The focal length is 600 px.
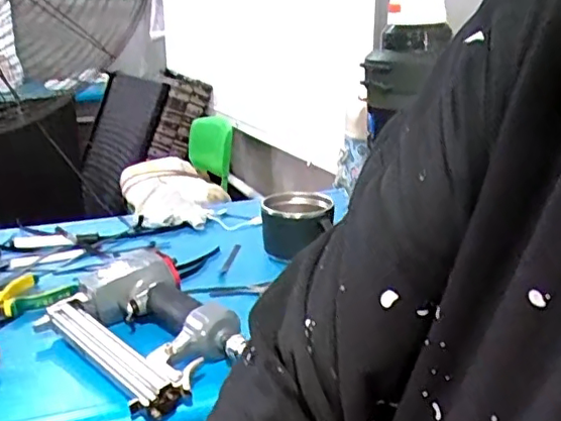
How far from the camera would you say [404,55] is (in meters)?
0.820

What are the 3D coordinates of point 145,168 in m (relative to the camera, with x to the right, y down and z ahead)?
(-0.476, -0.150, 2.117)

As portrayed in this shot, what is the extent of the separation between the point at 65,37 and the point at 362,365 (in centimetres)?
105.0

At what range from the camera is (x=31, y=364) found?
0.602 metres

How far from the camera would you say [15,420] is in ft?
1.720

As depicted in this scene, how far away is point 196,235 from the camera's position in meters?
0.993

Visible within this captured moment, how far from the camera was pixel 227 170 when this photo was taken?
2.087 meters

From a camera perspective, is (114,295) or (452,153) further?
(114,295)

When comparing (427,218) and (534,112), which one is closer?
(534,112)

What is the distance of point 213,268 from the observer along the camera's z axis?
877 millimetres

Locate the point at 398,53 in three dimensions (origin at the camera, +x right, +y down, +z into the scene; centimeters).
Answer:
(16.0, -21.4, 81.8)

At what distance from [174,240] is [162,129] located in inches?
57.19

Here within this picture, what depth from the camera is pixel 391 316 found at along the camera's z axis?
0.236 meters

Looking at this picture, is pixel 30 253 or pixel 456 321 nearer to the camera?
pixel 456 321

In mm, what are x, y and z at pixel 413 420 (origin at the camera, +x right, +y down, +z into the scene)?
(50, 78, 224)

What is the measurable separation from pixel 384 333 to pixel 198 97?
2282 mm

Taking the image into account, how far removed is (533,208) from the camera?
0.647 ft

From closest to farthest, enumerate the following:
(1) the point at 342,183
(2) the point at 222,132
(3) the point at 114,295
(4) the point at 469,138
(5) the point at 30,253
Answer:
(4) the point at 469,138, (3) the point at 114,295, (5) the point at 30,253, (1) the point at 342,183, (2) the point at 222,132

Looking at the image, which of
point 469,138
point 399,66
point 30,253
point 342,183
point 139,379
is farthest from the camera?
point 342,183

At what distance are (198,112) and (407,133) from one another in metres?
2.275

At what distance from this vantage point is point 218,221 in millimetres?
1047

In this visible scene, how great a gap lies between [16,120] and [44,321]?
612 millimetres

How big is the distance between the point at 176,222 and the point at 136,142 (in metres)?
1.708
